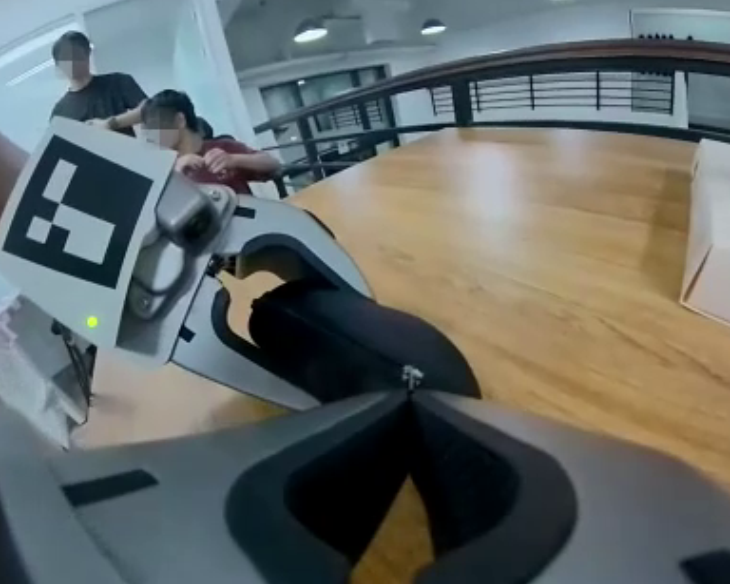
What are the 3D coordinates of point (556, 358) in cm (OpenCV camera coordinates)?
(11.8, 4.6, 15.7)

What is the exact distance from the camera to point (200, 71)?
6.379 feet

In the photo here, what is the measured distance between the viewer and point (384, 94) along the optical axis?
1.076 metres

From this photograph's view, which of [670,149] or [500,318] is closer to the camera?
[500,318]

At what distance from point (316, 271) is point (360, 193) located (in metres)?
0.356

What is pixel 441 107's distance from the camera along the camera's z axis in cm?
548.7

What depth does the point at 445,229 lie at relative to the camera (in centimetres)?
31.5

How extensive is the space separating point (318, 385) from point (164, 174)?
129 millimetres

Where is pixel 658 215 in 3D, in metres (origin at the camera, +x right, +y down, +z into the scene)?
(0.319, -0.073, 0.209)

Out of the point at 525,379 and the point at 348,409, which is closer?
the point at 348,409

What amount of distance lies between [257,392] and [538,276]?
0.221 meters

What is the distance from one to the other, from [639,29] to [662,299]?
20.783 feet

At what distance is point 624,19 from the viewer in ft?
7.095

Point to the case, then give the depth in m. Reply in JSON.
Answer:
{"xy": [348, 335], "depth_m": 0.140}

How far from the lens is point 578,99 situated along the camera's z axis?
11.785ft

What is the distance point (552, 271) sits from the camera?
0.211 meters

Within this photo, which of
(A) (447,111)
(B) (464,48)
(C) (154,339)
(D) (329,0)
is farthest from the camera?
(A) (447,111)

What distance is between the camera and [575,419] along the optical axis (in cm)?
12.7
